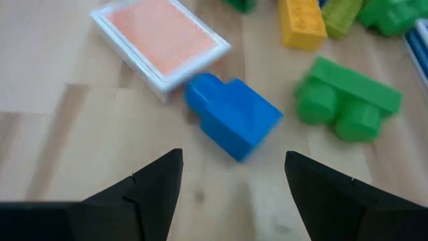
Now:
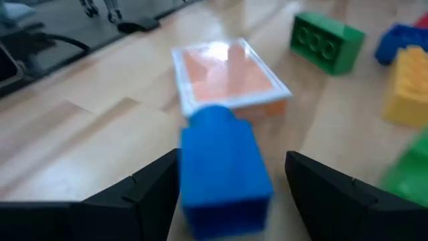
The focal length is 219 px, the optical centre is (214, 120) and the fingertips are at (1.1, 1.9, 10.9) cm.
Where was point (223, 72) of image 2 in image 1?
[166, 36]
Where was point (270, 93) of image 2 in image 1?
[216, 49]
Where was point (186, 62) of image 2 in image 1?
[122, 31]
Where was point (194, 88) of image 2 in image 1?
[153, 62]
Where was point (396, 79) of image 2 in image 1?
[289, 18]
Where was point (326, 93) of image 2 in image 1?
[245, 33]
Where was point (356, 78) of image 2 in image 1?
[260, 12]
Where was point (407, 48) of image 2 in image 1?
out of view
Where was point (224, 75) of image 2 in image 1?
[169, 40]
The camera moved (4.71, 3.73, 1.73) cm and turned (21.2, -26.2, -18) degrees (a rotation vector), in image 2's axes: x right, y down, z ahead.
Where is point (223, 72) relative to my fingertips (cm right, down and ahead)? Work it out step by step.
Match in image 1: (166, 36)
Lens distortion: small
Without the rotation = (166, 36) rotated by (-21.2, 26.2, 18) degrees = (282, 126)
Parallax in x = 282 - 223 = 59 px
Pixels from centre = 282 - 214 = 68 px
Depth = (focal length * move right - pixels from centre * move ahead) / parallax = (219 * 4.71 - 68 * 1.73) / 59 = (1031.49 - 117.64) / 59 = 913.85 / 59 = 15.5 cm
Right of the camera = (x - centre x) * depth / focal length = (223 - 214) * 15.5 / 219 = 0.6 cm
Down from the camera = (y - centre y) * depth / focal length = (72 - 120) * 15.5 / 219 = -3.4 cm
From the fingertips = (right, down, depth) - fingertips = (0.6, -3.4, 15.5) - (1.1, 1.9, 10.9) = (-0.5, -5.3, 4.6) cm
Is that point where the fingertips would close? no
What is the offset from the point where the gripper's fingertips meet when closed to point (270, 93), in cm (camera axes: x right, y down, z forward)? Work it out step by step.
Match in image 1: (216, 49)
Lens distortion: small
Without the rotation = (216, 49) rotated by (-21.2, 26.2, 18) degrees = (333, 150)
Parallax in x = 333 - 270 = 63 px
Pixels from centre = 333 - 214 = 119 px
Depth = (focal length * move right - pixels from centre * move ahead) / parallax = (219 * 4.71 - 119 * 1.73) / 63 = (1031.49 - 205.87) / 63 = 825.62 / 63 = 13.1 cm
Right of the camera = (x - centre x) * depth / focal length = (270 - 214) * 13.1 / 219 = 3.3 cm
Down from the camera = (y - centre y) * depth / focal length = (93 - 120) * 13.1 / 219 = -1.6 cm
From the fingertips = (right, down, depth) - fingertips = (3.3, -1.6, 13.1) - (1.1, 1.9, 10.9) = (2.2, -3.5, 2.2) cm
Is that point where the fingertips would close? no
